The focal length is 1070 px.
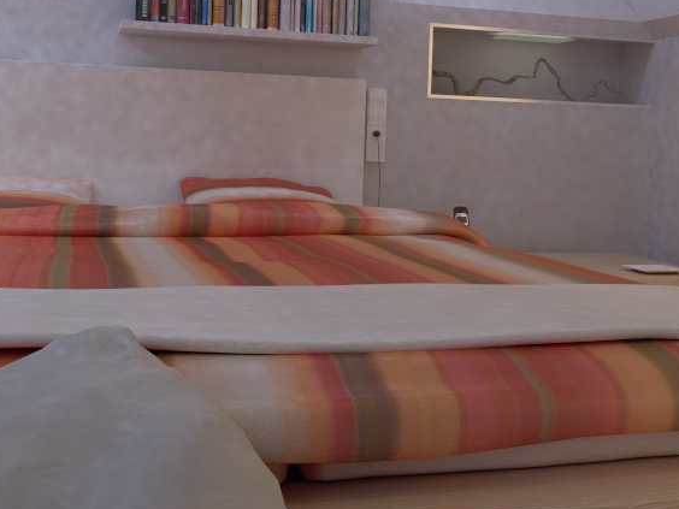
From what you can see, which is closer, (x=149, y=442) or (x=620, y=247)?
(x=149, y=442)

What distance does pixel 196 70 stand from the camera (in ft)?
12.8

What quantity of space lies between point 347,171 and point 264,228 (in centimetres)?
115

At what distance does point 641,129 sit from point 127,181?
2151 mm

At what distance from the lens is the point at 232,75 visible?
3930 mm

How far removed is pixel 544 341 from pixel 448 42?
3.34 metres

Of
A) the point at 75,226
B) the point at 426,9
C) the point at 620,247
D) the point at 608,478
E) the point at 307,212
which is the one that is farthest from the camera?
the point at 620,247

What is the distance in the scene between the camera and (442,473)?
1276 mm

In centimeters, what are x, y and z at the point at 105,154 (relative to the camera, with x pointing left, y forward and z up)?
(82, 385, 36)

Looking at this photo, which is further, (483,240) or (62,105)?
(62,105)

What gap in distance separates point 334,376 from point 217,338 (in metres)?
0.15

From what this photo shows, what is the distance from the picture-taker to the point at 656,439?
1322 mm

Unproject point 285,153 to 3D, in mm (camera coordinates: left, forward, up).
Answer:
(199, 4008, 379)

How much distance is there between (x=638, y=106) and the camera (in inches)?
176

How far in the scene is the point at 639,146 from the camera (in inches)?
177

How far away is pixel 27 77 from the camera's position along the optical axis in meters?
3.76

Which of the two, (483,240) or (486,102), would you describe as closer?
(483,240)

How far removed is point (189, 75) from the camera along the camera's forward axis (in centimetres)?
389

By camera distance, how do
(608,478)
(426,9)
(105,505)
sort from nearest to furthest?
(105,505)
(608,478)
(426,9)

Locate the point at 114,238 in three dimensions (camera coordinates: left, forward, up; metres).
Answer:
(0.57, 2.80, 0.04)

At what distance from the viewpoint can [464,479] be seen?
1.25 m

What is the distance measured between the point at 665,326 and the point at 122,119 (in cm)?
277

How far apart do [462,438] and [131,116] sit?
9.45 feet
